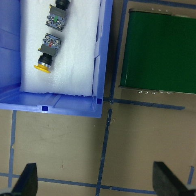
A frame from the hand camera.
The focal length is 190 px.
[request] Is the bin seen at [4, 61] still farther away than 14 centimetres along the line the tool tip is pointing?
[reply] yep
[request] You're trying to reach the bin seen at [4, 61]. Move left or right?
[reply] left
